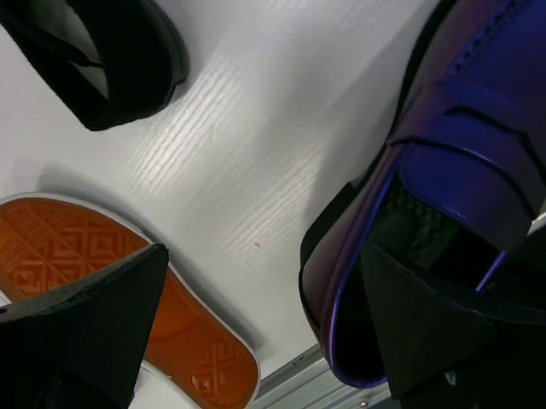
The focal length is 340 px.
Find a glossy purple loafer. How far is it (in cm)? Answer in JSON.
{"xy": [455, 178], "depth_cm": 14.4}
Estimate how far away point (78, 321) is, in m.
0.08
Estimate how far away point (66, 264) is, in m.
0.23
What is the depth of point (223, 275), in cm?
29.2
